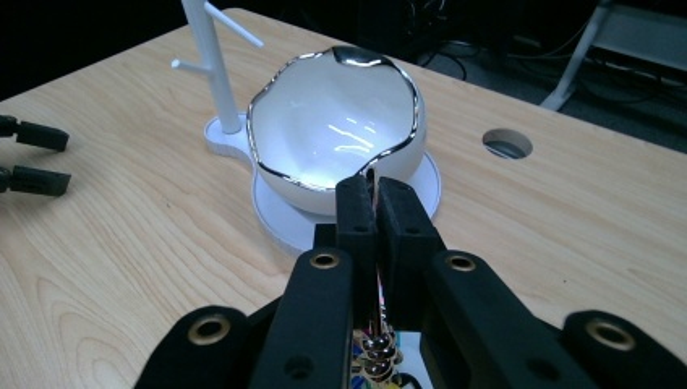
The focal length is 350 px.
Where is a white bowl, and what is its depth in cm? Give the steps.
Location: (334, 117)
Endpoints: (256, 163), (416, 87)
Apparent size = sqrt((416 - 256)**2 + (163 - 87)**2) = 177 px
Actual size ~ 12.6 cm
Distance = focal length * actual size / apparent size = 350 * 12.6 / 177 = 24.9 cm
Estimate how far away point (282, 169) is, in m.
0.247
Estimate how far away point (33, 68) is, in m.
0.866
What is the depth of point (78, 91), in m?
0.467
